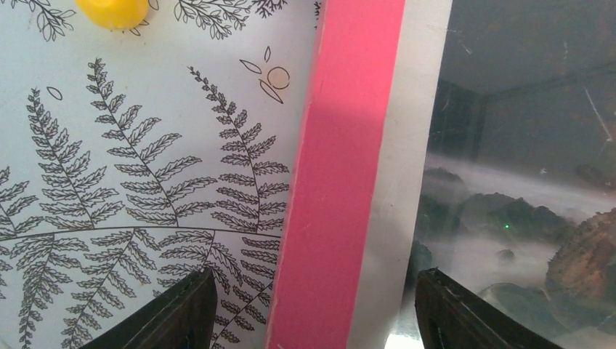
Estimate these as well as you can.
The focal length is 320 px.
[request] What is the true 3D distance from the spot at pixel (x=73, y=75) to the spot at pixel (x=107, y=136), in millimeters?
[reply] approximately 21 millimetres
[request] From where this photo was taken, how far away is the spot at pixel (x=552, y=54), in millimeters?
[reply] approximately 115 millimetres
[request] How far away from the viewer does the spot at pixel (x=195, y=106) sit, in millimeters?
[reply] approximately 99 millimetres
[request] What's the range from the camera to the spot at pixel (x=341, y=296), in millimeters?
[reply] approximately 85 millimetres
